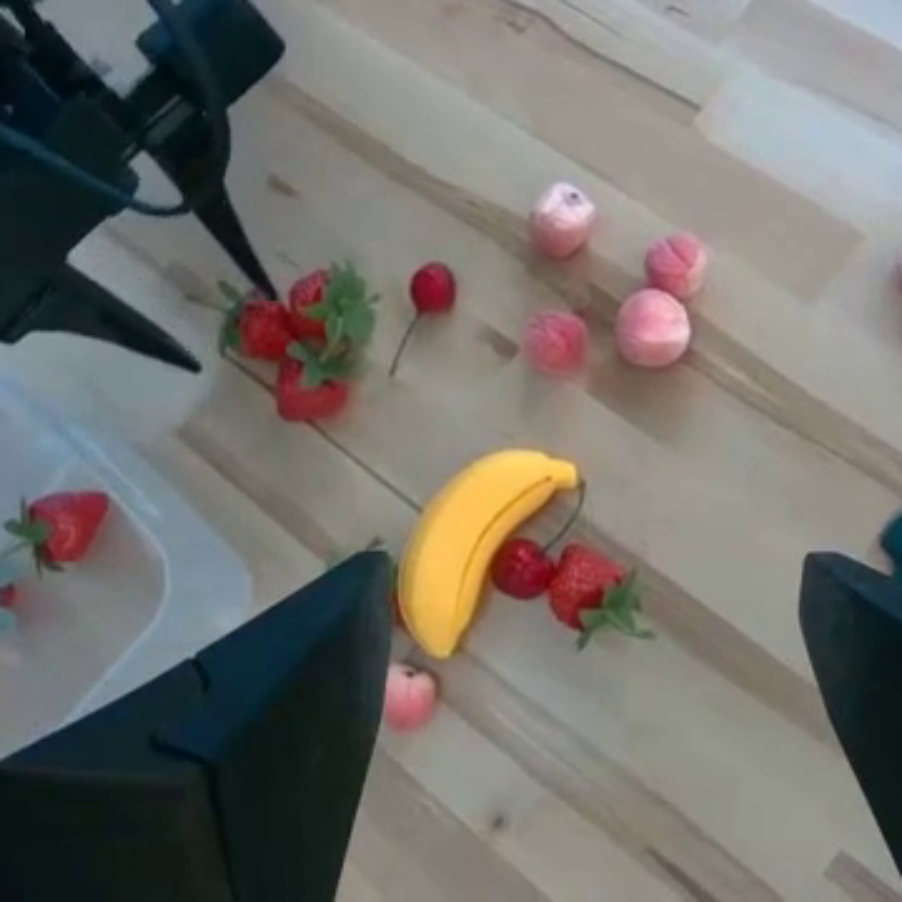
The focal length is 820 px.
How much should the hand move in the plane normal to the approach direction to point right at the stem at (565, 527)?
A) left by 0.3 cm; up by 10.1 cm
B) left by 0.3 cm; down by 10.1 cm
B
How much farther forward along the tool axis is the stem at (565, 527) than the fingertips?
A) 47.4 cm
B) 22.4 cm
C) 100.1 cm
B
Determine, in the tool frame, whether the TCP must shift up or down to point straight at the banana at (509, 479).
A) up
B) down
B
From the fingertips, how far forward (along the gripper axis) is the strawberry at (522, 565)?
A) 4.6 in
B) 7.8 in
B
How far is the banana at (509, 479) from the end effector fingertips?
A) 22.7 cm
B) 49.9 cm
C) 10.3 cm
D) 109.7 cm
A
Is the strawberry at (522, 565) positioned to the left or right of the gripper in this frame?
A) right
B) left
B
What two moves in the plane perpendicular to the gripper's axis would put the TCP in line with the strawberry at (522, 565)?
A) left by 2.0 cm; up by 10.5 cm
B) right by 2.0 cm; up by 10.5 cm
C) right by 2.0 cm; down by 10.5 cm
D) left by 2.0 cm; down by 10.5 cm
D
